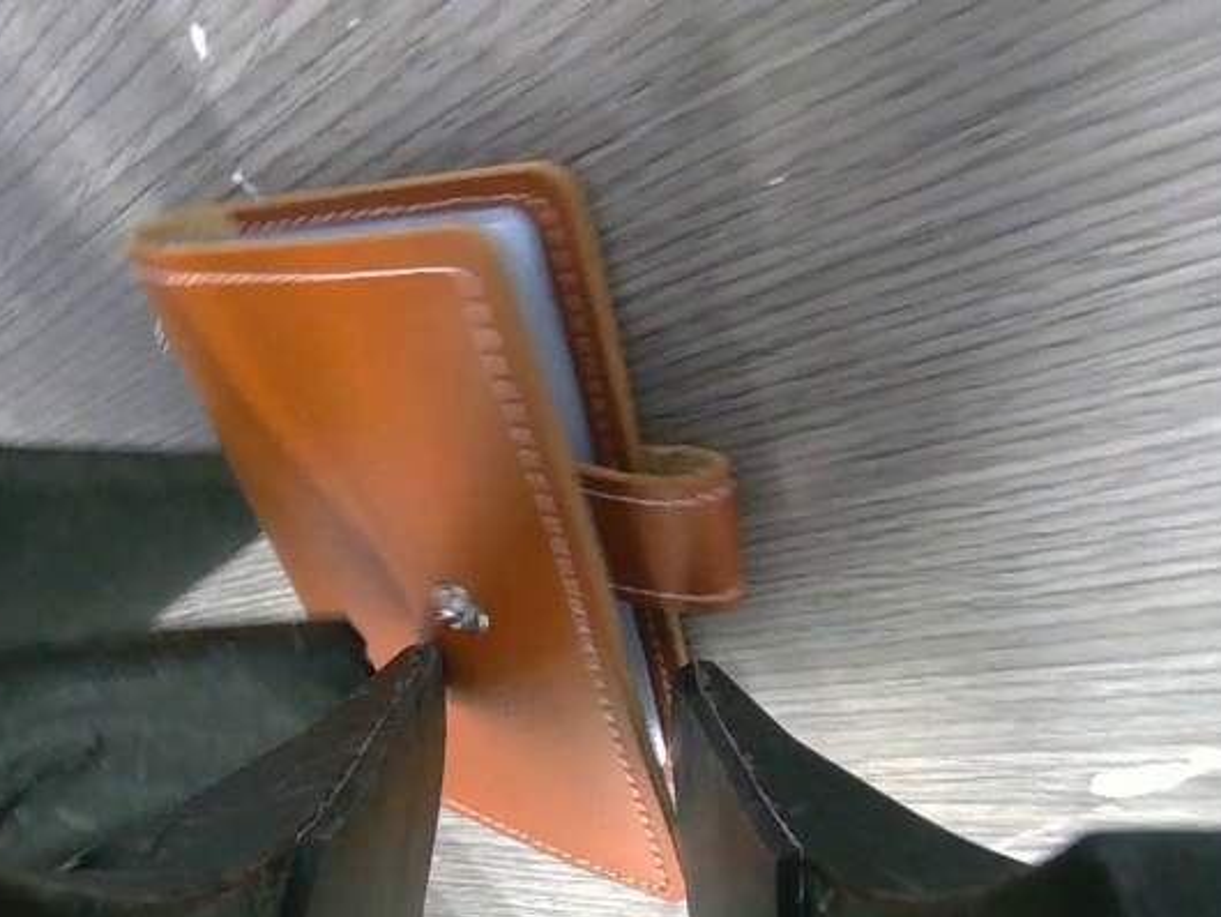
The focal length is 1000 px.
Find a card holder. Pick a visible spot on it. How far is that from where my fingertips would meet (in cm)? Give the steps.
Where the fingertips would meet: pixel (556, 669), depth ~ 14.9 cm
Card holder: pixel (385, 312), depth ~ 10.8 cm
Ahead = object depth - fingertip depth = 10.8 - 14.9 = -4.1 cm
Right of the fingertips ~ -1.8 cm
Down from the fingertips ~ -4.3 cm
Straight-line distance = sqrt(ahead**2 + right**2 + down**2) = sqrt((-4.1)**2 + (-1.8)**2 + (-4.3)**2) = 6.2 cm
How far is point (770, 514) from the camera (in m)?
0.138
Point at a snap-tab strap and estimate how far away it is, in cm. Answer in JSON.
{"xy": [662, 508], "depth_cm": 11.9}
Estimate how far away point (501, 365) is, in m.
0.104
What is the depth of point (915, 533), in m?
0.130
